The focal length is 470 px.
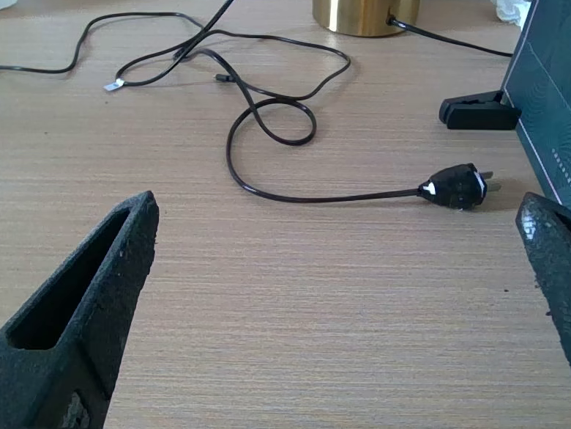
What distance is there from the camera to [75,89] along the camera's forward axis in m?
0.43

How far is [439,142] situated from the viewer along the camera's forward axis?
36.3 centimetres

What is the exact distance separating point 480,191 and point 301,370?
0.539 feet

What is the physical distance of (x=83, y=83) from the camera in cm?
43.2

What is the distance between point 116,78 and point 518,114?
1.143 feet

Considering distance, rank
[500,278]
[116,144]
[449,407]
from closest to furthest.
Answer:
[449,407] < [500,278] < [116,144]

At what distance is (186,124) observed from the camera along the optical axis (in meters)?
0.39

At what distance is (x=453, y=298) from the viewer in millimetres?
267

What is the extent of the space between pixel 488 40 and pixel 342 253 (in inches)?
12.53

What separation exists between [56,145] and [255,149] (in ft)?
0.51

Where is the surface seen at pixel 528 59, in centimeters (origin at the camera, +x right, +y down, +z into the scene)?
(18.4, -11.8, 34.9)

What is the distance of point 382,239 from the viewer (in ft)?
0.98

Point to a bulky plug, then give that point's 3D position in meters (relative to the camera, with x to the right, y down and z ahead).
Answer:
(457,185), at (0.111, -0.018, 0.301)

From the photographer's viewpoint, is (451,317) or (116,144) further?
(116,144)

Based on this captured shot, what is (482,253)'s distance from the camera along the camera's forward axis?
290 millimetres

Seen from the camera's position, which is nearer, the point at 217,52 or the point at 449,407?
the point at 449,407

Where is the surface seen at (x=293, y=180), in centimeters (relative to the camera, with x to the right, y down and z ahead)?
(0.6, -2.4, 33.8)

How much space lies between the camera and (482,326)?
25.4 cm
